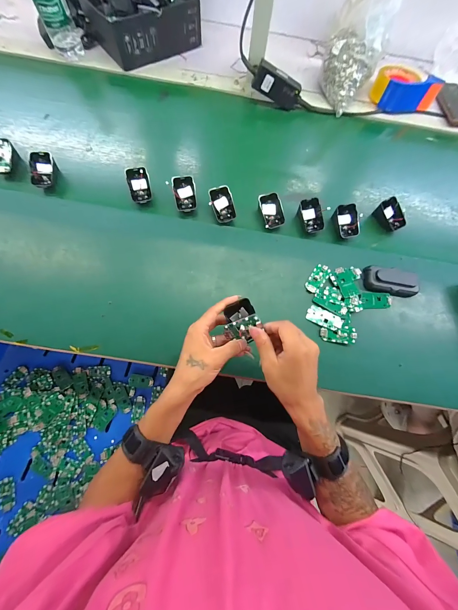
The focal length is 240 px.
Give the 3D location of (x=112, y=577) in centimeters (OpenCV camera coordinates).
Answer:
(-9.3, 21.8, 19.5)

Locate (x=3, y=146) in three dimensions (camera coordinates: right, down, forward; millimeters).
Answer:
(-466, -328, 505)

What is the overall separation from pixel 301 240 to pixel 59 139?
591mm

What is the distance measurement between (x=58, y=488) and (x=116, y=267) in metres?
0.53

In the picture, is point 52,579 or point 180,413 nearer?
point 52,579

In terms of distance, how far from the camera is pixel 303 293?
48.4 centimetres

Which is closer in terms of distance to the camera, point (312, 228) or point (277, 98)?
point (312, 228)

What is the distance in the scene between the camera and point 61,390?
2.007 feet

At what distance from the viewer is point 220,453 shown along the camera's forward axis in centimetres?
47.7

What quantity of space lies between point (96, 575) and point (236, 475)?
21.1cm

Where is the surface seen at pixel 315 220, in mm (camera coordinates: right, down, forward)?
(184, -180, 520)

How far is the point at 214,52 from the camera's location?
0.68 meters

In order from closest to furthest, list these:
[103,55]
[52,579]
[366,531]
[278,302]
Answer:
[52,579]
[366,531]
[278,302]
[103,55]

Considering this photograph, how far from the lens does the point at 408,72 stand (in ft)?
2.09

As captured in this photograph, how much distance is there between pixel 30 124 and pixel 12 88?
115 mm

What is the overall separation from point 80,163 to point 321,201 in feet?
2.38

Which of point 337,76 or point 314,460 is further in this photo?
point 337,76

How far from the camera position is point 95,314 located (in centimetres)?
46.6

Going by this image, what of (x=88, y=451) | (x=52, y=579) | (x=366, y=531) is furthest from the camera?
(x=88, y=451)

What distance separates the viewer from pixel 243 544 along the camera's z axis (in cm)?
22.9

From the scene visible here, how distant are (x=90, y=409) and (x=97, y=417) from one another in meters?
0.03

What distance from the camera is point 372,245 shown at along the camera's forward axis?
1.770ft

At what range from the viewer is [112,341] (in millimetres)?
467
